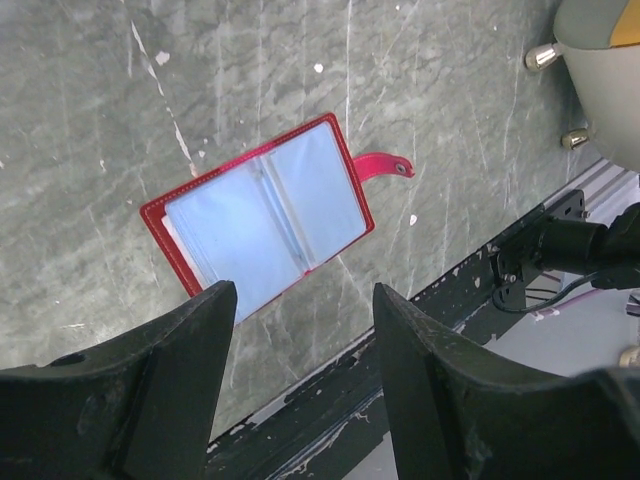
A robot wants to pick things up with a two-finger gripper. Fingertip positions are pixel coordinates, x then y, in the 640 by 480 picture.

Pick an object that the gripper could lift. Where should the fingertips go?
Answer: [[367, 147], [393, 182]]

